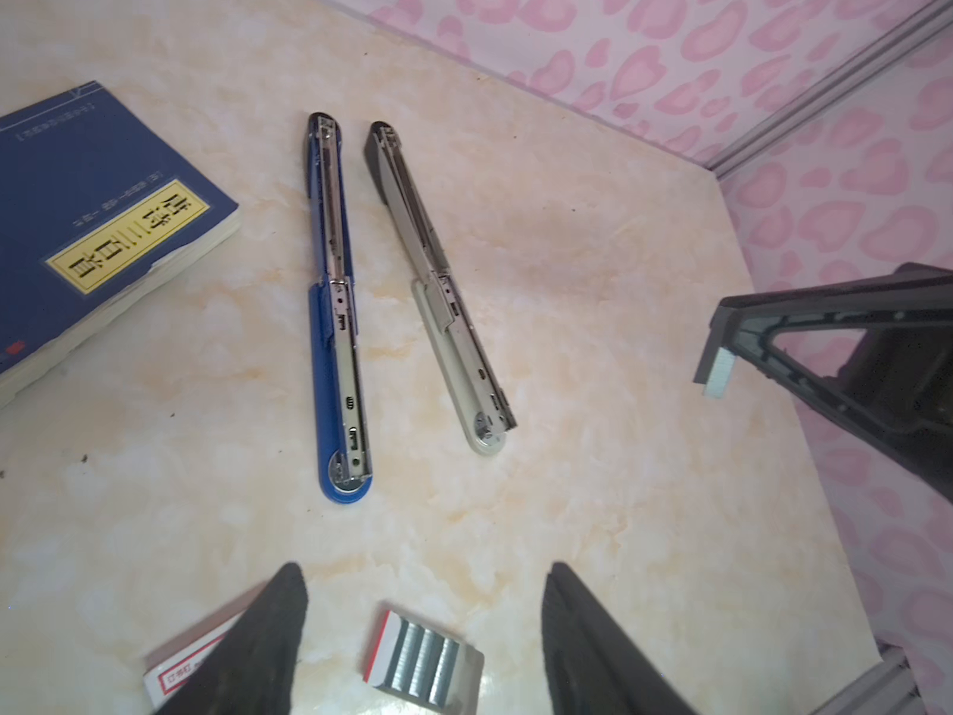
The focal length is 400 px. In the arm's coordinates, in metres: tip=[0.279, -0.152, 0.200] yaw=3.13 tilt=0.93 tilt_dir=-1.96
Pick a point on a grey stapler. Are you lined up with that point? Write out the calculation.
Grey stapler: pixel (441, 291)
Spot straight below the gripper: (284, 550)
Offset right in the picture: about 0.100 m
Offset up in the picture: about 0.184 m
Picture right, in the arm's axes = (cos(yaw), sin(yaw)) = (cos(3.13), sin(3.13)) = (-1.000, 0.012)
Picture up, in the arm's axes = (-sin(yaw), cos(yaw)) = (-0.012, -1.000)
Move = offset right * picture right + offset up * picture up = 0.100 * (-1.000, 0.012) + 0.184 * (-0.012, -1.000) = (-0.102, -0.183) m
Goal = tip + move = (0.279, -0.152) + (-0.102, -0.183) = (0.177, -0.335) m
Length of the move = sqrt((-0.102)^2 + (-0.183)^2) = 0.210 m
Lined up (within 0.02 m)? 0.210 >= 0.02, so no
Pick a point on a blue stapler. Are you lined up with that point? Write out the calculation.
Blue stapler: pixel (339, 310)
Spot straight below the gripper: (284, 550)
Offset right in the picture: about 0.016 m
Offset up in the picture: about 0.149 m
Picture right, in the arm's axes = (cos(yaw), sin(yaw)) = (cos(3.13), sin(3.13)) = (-1.000, 0.012)
Picture up, in the arm's axes = (-sin(yaw), cos(yaw)) = (-0.012, -1.000)
Move = offset right * picture right + offset up * picture up = 0.016 * (-1.000, 0.012) + 0.149 * (-0.012, -1.000) = (-0.018, -0.149) m
Goal = tip + move = (0.279, -0.152) + (-0.018, -0.149) = (0.261, -0.301) m
Length of the move = sqrt((-0.018)^2 + (-0.149)^2) = 0.150 m
Lined up (within 0.02 m)? 0.150 >= 0.02, so no
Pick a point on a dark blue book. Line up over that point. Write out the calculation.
Dark blue book: pixel (21, 248)
Spot straight below the gripper: (284, 550)
Offset right in the picture: about -0.165 m
Offset up in the picture: about 0.153 m
Picture right, in the arm's axes = (cos(yaw), sin(yaw)) = (cos(3.13), sin(3.13)) = (-1.000, 0.012)
Picture up, in the arm's axes = (-sin(yaw), cos(yaw)) = (-0.012, -1.000)
Move = offset right * picture right + offset up * picture up = -0.165 * (-1.000, 0.012) + 0.153 * (-0.012, -1.000) = (0.163, -0.155) m
Goal = tip + move = (0.279, -0.152) + (0.163, -0.155) = (0.442, -0.307) m
Length of the move = sqrt(0.163^2 + (-0.155)^2) = 0.225 m
Lined up already (within 0.02 m)? 0.225 >= 0.02, so no
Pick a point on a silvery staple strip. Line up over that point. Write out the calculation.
Silvery staple strip: pixel (718, 371)
Spot straight below the gripper: (284, 550)
Offset right in the picture: about 0.144 m
Offset up in the picture: about 0.071 m
Picture right, in the arm's axes = (cos(yaw), sin(yaw)) = (cos(3.13), sin(3.13)) = (-1.000, 0.012)
Picture up, in the arm's axes = (-sin(yaw), cos(yaw)) = (-0.012, -1.000)
Move = offset right * picture right + offset up * picture up = 0.144 * (-1.000, 0.012) + 0.071 * (-0.012, -1.000) = (-0.145, -0.069) m
Goal = tip + move = (0.279, -0.152) + (-0.145, -0.069) = (0.134, -0.221) m
Length of the move = sqrt((-0.145)^2 + (-0.069)^2) = 0.161 m
Lined up already (within 0.02 m)? 0.161 >= 0.02, so no
